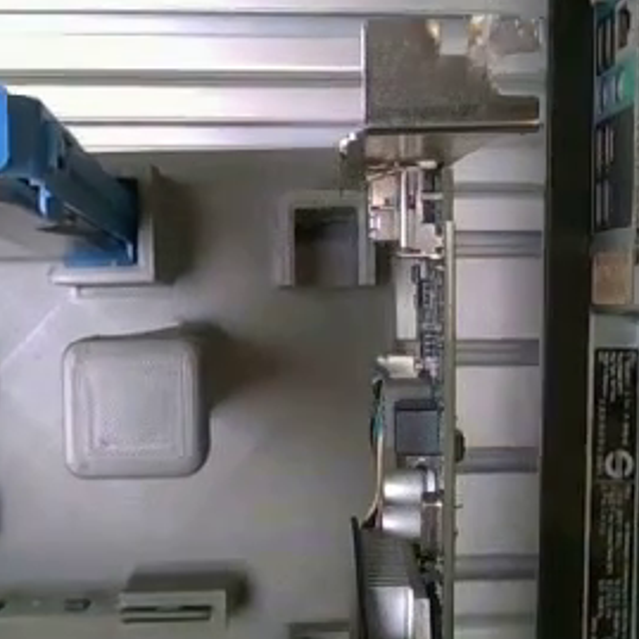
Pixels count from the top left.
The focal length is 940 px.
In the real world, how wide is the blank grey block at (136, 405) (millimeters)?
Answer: 30
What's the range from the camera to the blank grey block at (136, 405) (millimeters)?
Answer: 192
